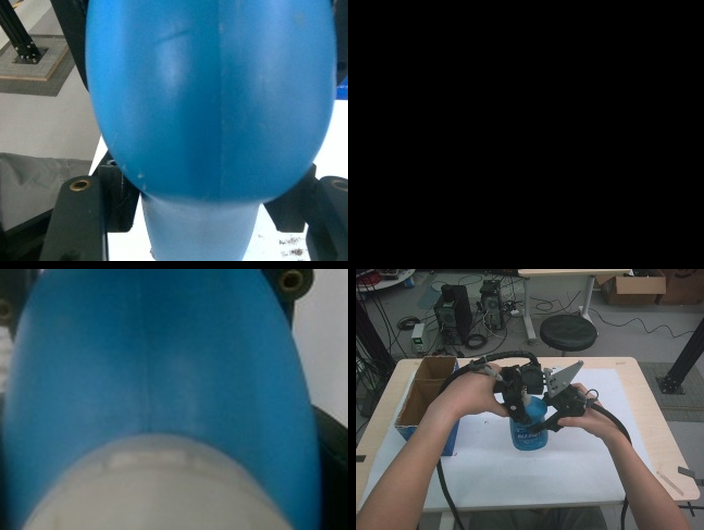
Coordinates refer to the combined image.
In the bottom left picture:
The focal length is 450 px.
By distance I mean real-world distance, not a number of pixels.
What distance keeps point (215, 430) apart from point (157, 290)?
0.076ft

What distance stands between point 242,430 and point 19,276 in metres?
0.063

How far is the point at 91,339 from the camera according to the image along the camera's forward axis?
2.64 inches

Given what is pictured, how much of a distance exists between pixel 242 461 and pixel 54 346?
0.033 meters

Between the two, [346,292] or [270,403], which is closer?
[270,403]

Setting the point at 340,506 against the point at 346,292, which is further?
the point at 346,292

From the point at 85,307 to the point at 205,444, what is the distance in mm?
28

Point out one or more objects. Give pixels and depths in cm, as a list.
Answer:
- bottle (155, 356): 6.6 cm

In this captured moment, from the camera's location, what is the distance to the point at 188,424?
2.54 inches

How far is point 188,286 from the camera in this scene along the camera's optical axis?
71 mm

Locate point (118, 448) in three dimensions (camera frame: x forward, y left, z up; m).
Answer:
(0.060, 0.008, -0.007)

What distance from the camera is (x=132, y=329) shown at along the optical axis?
0.067m

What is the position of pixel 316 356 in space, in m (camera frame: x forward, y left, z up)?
(0.318, -0.092, 0.029)

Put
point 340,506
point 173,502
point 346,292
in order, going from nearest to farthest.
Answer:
point 173,502, point 340,506, point 346,292

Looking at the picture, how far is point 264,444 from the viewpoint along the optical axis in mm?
69

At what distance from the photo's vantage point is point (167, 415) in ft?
0.210

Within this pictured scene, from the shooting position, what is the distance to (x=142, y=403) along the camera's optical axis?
0.209 feet

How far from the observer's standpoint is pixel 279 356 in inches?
2.92
